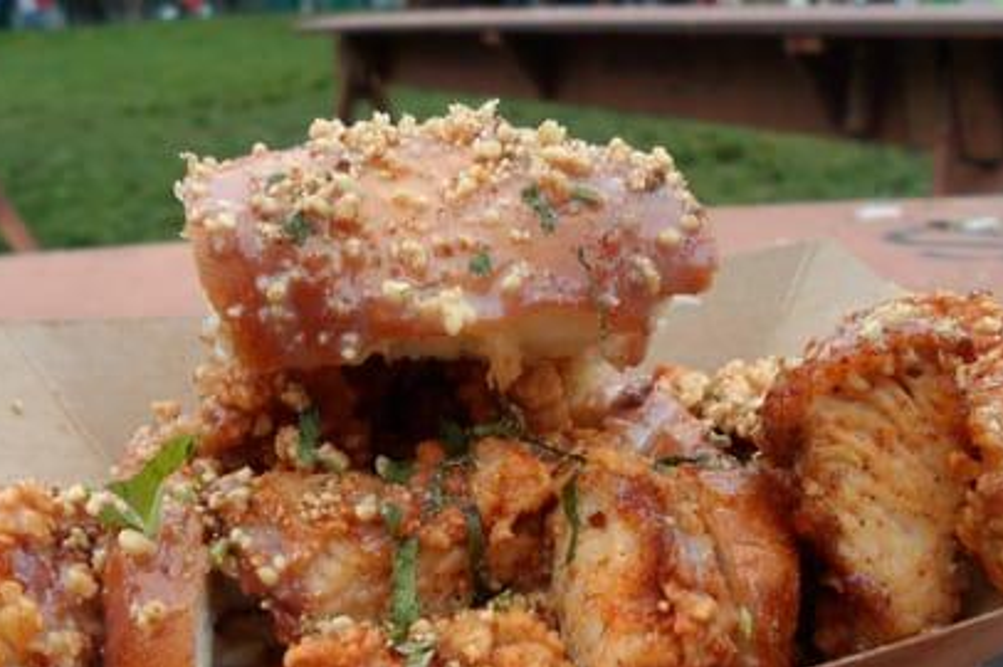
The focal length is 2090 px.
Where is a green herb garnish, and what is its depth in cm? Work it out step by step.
Position in the image: (403, 589)
Edges: (401, 641), (408, 539)
Size in the image = sqrt((408 - 401)**2 + (641 - 539)**2) = 102 px
Actual size ~ 1.4 cm
Distance from the camera = focal length * actual size / size in the image = 2090 * 1.4 / 102 = 28.7 cm
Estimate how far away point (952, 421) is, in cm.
27.7
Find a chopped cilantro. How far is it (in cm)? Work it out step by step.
Position in the image: (146, 487)
Edges: (114, 527), (188, 436)
Size in the image = sqrt((188 - 114)**2 + (527 - 436)**2) = 117 px
Actual size ~ 1.6 cm
Distance from the camera = focal length * actual size / size in the image = 2090 * 1.6 / 117 = 28.6 cm
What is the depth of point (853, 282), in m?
0.386
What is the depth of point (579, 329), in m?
0.281
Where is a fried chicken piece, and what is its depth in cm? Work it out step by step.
Position in the image: (922, 463)
Edges: (900, 638), (940, 295)
Size in the image = sqrt((940 - 900)**2 + (638 - 295)**2) = 345 px
Actual size ~ 4.6 cm
Distance from the camera = focal length * actual size / size in the image = 2090 * 4.6 / 345 = 27.9 cm
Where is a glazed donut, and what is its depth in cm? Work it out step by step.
Position in the image: (443, 243)
Edges: (196, 248), (710, 243)
Size in the image = sqrt((710 - 196)**2 + (248 - 243)**2) = 514 px
Actual size ~ 6.8 cm
Distance from the camera = focal length * actual size / size in the image = 2090 * 6.8 / 514 = 27.6 cm
